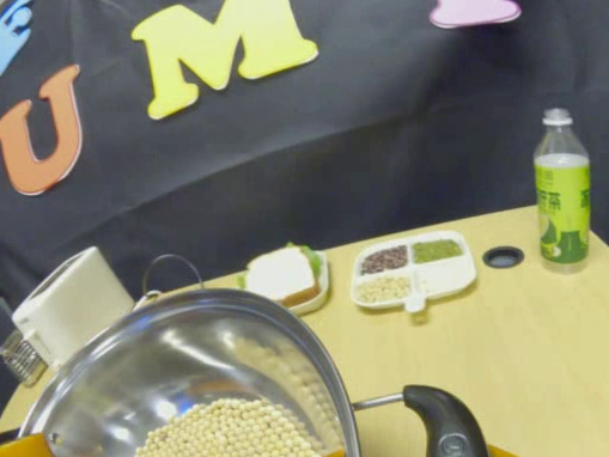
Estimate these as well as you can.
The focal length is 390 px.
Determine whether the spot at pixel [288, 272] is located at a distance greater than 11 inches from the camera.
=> yes
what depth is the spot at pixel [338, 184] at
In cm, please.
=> ~75 centimetres
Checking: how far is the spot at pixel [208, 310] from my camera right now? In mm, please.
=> ~233 millimetres
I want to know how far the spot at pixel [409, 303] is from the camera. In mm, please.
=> ~409 millimetres
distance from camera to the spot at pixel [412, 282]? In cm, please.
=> ~45 centimetres
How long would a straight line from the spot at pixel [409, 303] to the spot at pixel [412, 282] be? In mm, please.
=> ~50 millimetres
